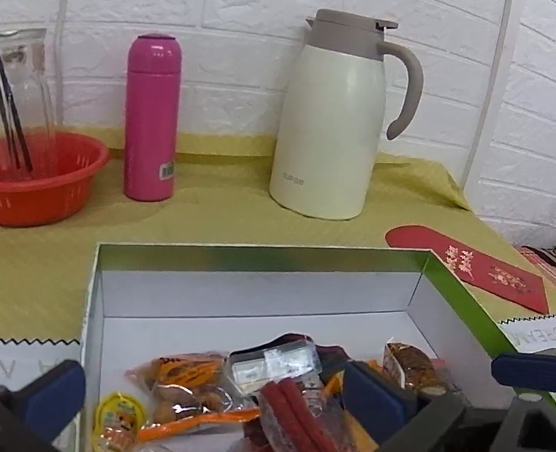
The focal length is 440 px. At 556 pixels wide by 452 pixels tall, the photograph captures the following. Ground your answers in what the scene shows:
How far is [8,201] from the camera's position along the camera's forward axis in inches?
15.13

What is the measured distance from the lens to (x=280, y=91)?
59.6 centimetres

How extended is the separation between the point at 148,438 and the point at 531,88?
82.1cm

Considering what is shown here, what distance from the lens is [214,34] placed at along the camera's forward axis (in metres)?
0.535

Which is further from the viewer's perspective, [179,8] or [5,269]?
[179,8]

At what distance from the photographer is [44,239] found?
15.82 inches

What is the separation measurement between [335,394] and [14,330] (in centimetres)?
23.9

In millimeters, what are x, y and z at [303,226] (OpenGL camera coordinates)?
(31, 0, -539)

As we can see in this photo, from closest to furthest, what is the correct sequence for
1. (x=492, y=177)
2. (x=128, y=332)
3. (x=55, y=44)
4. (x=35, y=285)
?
(x=128, y=332)
(x=35, y=285)
(x=55, y=44)
(x=492, y=177)

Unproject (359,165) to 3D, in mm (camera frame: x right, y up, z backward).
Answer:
(103, 76, -546)

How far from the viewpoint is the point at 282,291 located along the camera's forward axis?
35.0 centimetres

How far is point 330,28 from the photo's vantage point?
0.483 meters

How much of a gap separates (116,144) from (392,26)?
0.380 metres

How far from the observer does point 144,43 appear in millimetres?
446

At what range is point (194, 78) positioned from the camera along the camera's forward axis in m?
0.556

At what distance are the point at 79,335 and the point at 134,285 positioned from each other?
57 mm

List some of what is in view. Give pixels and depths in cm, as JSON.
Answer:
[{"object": "pink flask", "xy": [151, 119], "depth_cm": 48.1}, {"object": "shallow box", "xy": [463, 303], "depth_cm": 32.8}, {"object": "yellow jelly cup", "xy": [118, 418], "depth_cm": 21.7}, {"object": "cream thermal jug", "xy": [332, 119], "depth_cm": 51.4}, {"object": "red envelope", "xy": [474, 267], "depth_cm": 51.6}, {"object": "red basket", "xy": [30, 185], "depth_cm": 37.4}]

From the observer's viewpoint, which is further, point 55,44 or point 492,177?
point 492,177
